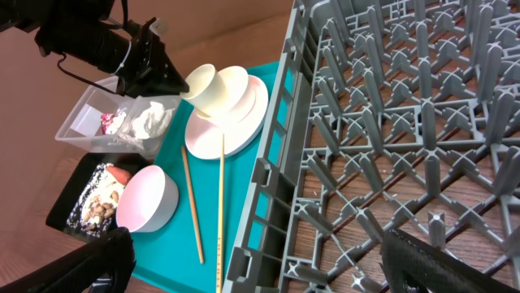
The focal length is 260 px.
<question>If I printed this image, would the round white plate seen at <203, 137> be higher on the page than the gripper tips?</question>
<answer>Yes.</answer>
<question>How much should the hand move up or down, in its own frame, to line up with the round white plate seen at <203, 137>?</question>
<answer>Move the gripper 11.4 cm down.</answer>
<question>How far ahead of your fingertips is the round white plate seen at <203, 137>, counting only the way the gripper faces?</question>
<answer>Around 36.9 cm forward.</answer>
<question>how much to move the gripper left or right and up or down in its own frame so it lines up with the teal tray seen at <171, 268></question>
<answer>Move the gripper 13.3 cm to the left and 26.6 cm down.</answer>
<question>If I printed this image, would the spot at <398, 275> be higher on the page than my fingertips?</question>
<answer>No.</answer>
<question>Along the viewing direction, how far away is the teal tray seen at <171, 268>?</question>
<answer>Roughly 39.9 cm from the viewpoint.</answer>
